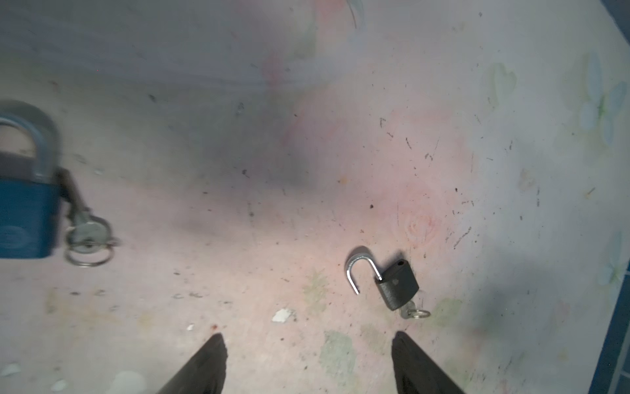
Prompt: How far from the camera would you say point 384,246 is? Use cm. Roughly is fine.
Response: Approximately 19 centimeters.

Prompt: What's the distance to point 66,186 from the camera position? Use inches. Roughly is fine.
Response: That's 5 inches.

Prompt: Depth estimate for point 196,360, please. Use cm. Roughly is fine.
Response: It's 8 centimeters away.

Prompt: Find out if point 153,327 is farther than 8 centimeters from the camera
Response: yes

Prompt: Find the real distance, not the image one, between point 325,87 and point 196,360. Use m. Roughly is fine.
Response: About 0.16 meters.

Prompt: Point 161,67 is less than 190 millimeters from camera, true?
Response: yes

